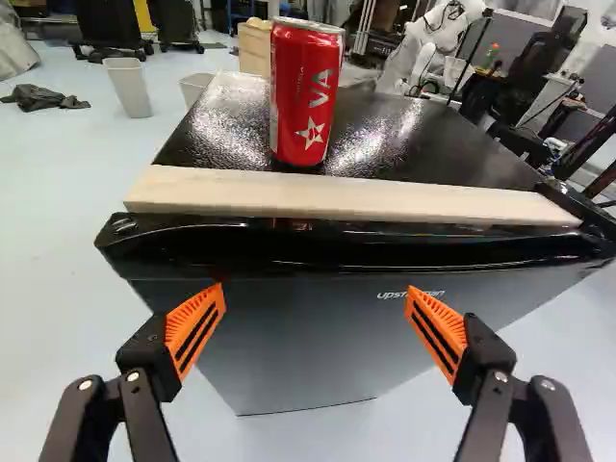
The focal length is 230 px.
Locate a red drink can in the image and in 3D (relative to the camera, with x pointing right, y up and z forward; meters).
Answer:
(306, 91), at (-0.009, 0.119, 0.185)

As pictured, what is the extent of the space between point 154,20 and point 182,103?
8.667ft

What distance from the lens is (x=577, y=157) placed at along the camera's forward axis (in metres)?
1.71

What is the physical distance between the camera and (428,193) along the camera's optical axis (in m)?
0.23

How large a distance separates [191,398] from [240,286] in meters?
0.76

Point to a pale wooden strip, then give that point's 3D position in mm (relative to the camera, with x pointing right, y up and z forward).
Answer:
[346, 197], at (27, 38, 208)

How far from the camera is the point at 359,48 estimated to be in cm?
465.9

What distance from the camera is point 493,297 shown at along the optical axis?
0.863 ft

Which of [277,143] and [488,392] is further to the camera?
[277,143]

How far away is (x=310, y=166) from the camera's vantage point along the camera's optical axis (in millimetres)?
238

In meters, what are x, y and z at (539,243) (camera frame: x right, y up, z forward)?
(0.220, -0.003, 0.226)

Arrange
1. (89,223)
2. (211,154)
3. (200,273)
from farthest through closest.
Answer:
(89,223) → (211,154) → (200,273)

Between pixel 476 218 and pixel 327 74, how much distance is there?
0.601 feet

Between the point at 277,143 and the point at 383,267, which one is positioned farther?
the point at 277,143

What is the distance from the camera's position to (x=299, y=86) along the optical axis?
182mm

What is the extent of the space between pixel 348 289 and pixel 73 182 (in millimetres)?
1808

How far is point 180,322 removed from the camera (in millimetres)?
133

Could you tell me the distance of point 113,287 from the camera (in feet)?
2.97

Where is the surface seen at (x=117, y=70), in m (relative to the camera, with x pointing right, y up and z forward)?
(-1.474, 1.251, 1.654)
